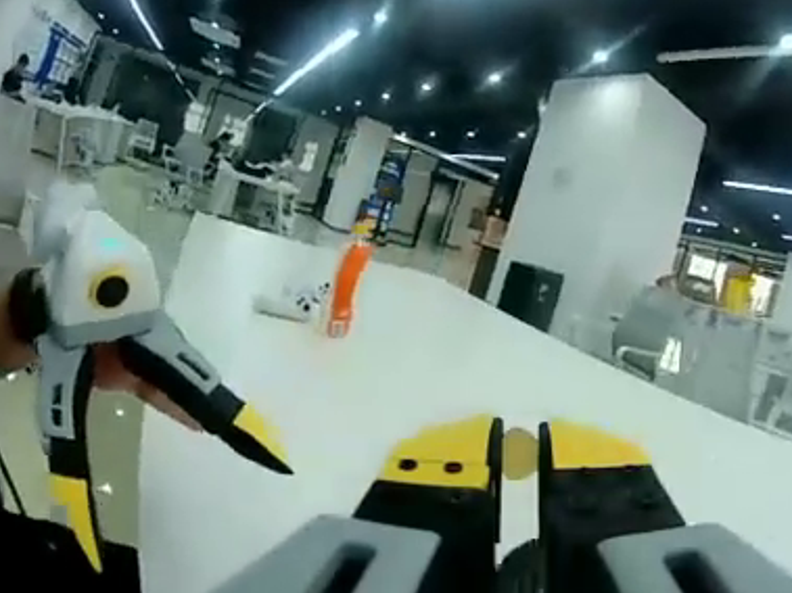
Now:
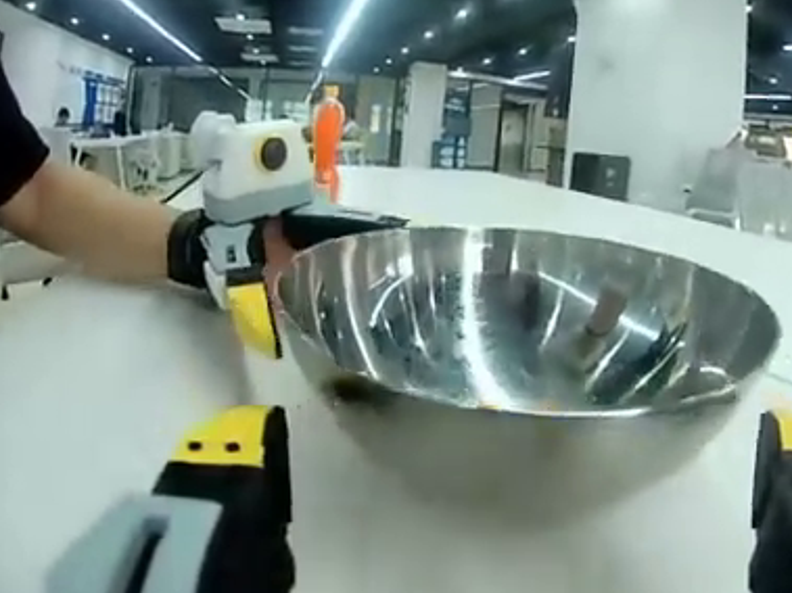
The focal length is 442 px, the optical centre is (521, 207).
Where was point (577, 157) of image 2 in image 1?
[514, 267]
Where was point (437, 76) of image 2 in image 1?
[381, 136]
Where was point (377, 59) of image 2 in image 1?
[328, 103]
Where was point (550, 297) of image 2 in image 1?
hidden
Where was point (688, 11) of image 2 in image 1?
[649, 145]
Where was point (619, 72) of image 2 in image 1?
[570, 189]
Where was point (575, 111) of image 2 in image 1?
[519, 216]
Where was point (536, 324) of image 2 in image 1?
hidden
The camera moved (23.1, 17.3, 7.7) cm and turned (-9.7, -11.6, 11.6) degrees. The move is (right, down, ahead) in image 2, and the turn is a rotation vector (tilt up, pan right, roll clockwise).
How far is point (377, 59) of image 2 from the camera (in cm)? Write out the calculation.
In image 1: (328, 103)
Lens distortion: too large to triangulate
Depth by eye ~ 579.4 cm
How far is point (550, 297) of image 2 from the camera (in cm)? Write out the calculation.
In image 1: hidden, so can't triangulate
Depth by eye ~ 22.7 cm
